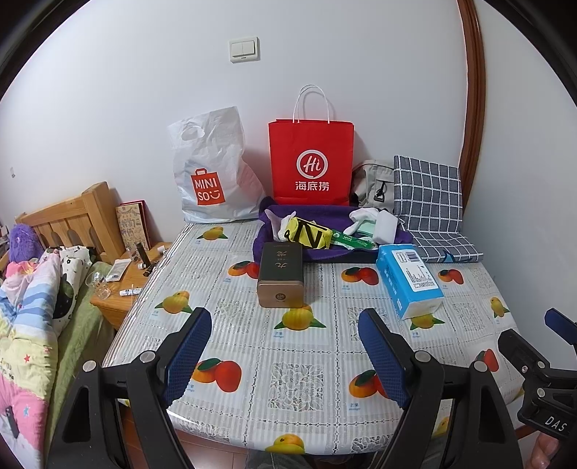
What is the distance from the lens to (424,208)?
1.854 feet

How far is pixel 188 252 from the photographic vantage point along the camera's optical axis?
0.535 m

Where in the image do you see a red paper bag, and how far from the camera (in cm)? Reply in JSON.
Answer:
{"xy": [311, 162], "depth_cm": 59.3}

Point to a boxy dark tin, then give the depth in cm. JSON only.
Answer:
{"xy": [280, 274], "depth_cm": 38.2}

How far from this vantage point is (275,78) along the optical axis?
564 mm

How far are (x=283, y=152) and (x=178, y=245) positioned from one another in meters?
0.380

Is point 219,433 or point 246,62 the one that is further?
point 246,62

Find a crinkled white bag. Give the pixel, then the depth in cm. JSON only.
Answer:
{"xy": [212, 169], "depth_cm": 51.9}

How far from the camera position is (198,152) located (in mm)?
494

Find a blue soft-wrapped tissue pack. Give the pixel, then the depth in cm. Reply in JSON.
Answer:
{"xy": [409, 280], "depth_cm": 36.8}

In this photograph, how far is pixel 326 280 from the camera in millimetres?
453

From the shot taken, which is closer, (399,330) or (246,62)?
(399,330)

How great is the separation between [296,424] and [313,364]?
0.102 m

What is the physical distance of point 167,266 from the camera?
48.8 centimetres

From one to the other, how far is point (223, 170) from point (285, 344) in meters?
0.418

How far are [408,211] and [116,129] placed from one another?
42.08 inches

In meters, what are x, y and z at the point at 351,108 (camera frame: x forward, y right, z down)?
(0.609, 0.196, -0.398)

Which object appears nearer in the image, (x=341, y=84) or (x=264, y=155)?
(x=341, y=84)

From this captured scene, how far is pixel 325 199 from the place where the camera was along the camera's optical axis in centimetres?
65.0

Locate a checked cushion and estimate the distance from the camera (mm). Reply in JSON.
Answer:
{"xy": [429, 202], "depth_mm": 563}

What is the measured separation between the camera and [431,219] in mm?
574

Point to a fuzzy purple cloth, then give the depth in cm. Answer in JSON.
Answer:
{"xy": [317, 253], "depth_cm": 48.1}

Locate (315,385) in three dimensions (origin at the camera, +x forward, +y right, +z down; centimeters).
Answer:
(27.3, 4.0, 21.9)
